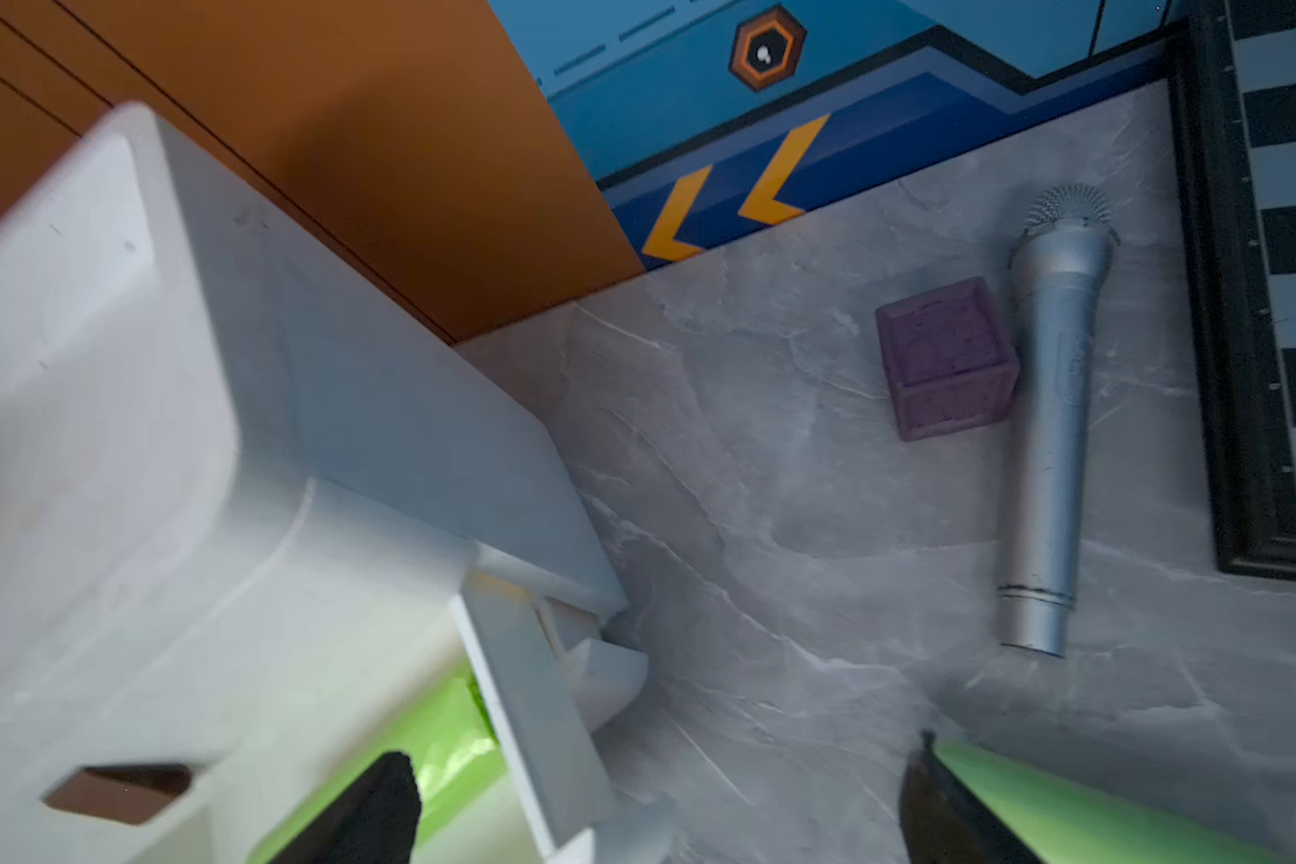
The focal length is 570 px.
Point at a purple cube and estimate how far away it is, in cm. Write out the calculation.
Pixel: (947, 358)
Opposite edges: (933, 290), (966, 428)
Apparent span = sqrt((966 - 933)**2 + (428 - 290)**2) = 142 px
Real span ~ 7.3 cm
Depth = focal length * real span / apparent span = 570 * 7.3 / 142 = 29.3 cm
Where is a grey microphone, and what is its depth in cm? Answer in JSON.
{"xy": [1052, 419], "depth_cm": 27.8}
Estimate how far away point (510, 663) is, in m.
0.23
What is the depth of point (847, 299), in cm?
38.7
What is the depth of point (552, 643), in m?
0.29
